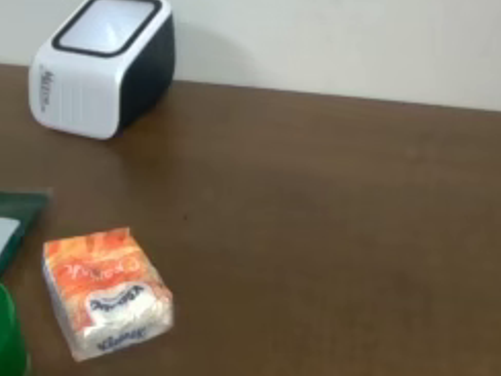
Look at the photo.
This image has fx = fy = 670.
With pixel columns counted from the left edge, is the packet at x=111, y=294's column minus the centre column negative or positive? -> negative
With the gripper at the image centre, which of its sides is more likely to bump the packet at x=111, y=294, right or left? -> left
